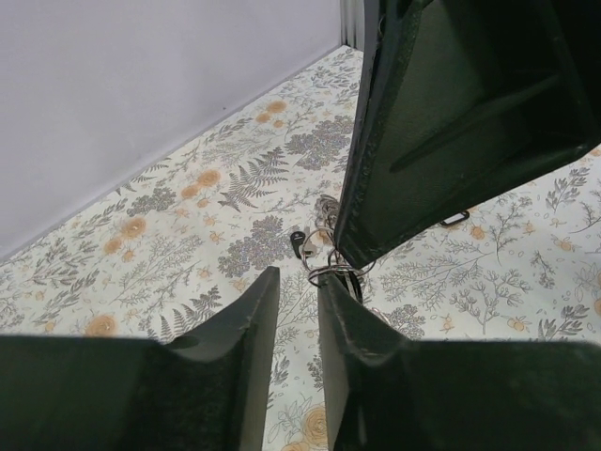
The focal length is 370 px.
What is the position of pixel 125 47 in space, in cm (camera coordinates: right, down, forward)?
(-27.5, -28.3, 55.9)

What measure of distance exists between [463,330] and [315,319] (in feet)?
0.573

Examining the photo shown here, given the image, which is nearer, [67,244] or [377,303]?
[377,303]

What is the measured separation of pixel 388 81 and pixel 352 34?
87.5cm

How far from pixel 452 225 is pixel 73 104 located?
0.590 meters

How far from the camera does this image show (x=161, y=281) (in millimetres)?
515

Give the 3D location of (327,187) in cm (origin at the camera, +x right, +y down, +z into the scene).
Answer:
(3.9, -6.9, 58.3)

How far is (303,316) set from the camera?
0.458 meters

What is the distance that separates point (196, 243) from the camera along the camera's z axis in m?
0.547

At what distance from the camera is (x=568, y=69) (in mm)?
91

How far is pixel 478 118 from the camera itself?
0.102 metres

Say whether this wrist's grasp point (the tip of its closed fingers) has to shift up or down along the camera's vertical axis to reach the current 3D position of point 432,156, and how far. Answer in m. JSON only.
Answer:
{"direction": "up", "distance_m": 0.041}

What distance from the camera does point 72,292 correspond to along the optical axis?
1.713ft

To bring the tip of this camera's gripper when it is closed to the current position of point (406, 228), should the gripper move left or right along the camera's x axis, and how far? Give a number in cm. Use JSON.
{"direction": "right", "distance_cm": 3.7}

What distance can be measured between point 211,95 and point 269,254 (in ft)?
1.235

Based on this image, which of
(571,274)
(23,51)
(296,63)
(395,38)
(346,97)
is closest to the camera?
(395,38)

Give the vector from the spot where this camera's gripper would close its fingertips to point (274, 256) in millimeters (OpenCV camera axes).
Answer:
(-36, 19, 367)

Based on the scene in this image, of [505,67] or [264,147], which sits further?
[264,147]

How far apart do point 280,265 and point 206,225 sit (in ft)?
0.475

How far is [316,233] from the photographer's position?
531 mm

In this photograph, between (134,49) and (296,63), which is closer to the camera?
(134,49)

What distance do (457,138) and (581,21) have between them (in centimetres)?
3.7

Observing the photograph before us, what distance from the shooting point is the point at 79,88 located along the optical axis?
546 millimetres

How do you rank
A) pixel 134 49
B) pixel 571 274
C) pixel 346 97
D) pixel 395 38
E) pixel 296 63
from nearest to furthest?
pixel 395 38, pixel 571 274, pixel 134 49, pixel 346 97, pixel 296 63

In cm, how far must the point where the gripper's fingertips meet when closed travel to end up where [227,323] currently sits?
6.2

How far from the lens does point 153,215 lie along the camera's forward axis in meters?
0.594

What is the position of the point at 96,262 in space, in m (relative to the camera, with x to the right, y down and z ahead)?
(-0.314, 0.049, 0.550)
